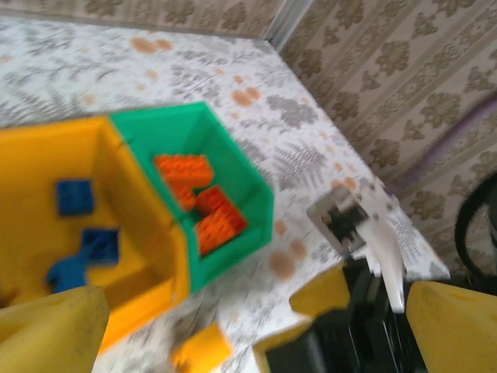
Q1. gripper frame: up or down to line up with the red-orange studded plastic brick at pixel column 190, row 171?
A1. Down

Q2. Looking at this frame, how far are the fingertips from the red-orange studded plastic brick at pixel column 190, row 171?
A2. Approx. 10.3 in

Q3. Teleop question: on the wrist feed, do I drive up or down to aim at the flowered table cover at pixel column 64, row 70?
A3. Up

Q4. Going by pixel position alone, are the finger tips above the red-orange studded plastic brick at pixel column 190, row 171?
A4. No

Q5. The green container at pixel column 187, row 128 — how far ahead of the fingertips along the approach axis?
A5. Approx. 11.6 in

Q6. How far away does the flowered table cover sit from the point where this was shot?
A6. Approx. 15.1 in

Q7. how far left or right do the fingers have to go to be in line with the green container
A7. Left by 3.2 in

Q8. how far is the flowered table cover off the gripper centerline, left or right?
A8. Left by 9.5 in

